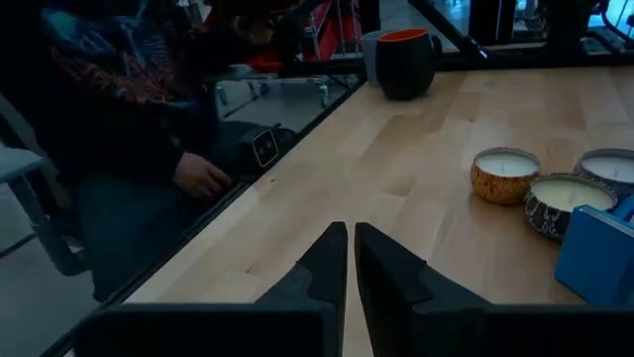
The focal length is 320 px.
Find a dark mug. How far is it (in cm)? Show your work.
Location: (408, 49)
Opposite edges: (376, 63), (437, 63)
Apparent size = 437 − 376 = 61 px
True size ≈ 11.4 cm
Depth = focal length × true size ÷ apparent size = 320 × 11.4 ÷ 61 = 59.8 cm
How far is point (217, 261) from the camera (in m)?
0.326
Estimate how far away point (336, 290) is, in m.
0.061
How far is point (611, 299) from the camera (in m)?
0.206
